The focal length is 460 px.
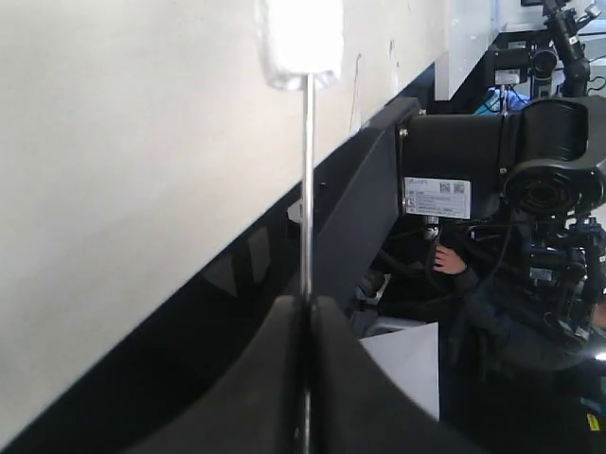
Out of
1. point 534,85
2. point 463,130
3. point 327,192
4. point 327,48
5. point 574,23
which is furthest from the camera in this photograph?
point 534,85

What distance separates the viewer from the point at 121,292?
18.0cm

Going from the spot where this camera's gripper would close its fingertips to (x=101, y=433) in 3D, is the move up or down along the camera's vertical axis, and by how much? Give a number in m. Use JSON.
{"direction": "down", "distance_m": 0.054}

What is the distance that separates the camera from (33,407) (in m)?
0.15

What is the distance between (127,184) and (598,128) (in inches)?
14.79

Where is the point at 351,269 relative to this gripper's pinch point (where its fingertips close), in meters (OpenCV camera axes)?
(0.040, 0.020, 0.263)

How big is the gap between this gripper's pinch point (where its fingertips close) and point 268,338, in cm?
2.9

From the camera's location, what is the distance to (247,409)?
6.9 centimetres

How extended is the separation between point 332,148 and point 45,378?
25.6 cm

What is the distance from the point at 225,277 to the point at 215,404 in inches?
6.86

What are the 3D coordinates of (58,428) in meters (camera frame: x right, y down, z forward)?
(-0.083, 0.076, 0.160)

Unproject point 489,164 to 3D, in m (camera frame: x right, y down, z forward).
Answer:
(0.164, -0.037, 0.411)

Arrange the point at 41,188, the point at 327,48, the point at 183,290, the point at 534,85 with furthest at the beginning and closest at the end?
1. the point at 534,85
2. the point at 183,290
3. the point at 41,188
4. the point at 327,48

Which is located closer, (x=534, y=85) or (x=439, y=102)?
(x=439, y=102)

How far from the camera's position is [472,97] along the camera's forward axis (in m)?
1.46

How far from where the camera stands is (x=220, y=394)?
7.3cm

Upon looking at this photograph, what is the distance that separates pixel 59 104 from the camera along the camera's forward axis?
15.2 cm

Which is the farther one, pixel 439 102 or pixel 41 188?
pixel 439 102

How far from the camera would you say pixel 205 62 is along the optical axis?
0.713 ft

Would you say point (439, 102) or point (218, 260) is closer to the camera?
point (218, 260)

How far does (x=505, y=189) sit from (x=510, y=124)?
2.37 inches

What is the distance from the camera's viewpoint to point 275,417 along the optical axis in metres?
0.07

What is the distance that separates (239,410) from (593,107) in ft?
1.43

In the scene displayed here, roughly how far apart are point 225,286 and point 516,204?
28.5 centimetres

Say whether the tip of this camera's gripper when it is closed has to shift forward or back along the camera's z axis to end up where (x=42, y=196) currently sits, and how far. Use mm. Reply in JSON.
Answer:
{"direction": "forward", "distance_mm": 30}

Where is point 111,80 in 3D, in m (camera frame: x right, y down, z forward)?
(-0.069, -0.045, 0.170)

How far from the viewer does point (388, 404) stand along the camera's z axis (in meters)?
0.07
